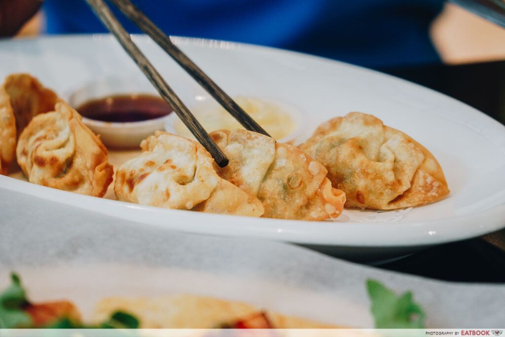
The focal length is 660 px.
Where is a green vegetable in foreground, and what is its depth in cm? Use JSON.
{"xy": [394, 308], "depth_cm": 25.4}
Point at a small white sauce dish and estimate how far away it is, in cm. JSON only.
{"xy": [118, 129], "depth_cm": 39.6}
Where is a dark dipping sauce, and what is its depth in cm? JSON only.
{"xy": [125, 108], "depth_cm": 44.0}
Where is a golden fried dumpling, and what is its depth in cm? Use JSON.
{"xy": [376, 164], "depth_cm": 33.0}
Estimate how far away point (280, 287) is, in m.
0.259
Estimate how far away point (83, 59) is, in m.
0.500
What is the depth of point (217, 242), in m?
0.271
